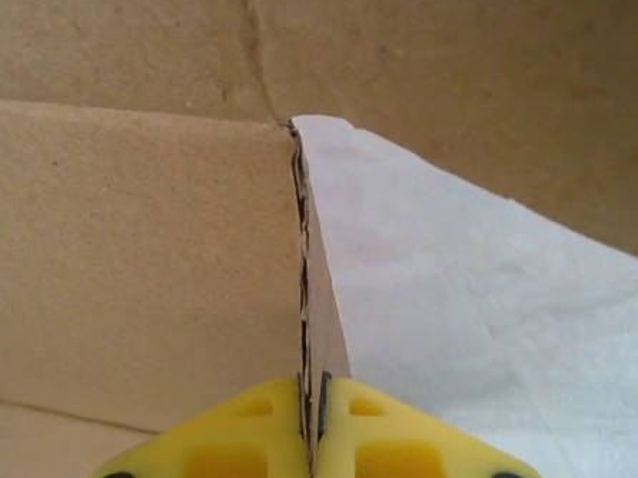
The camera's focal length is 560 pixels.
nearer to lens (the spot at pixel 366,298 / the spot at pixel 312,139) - the spot at pixel 366,298
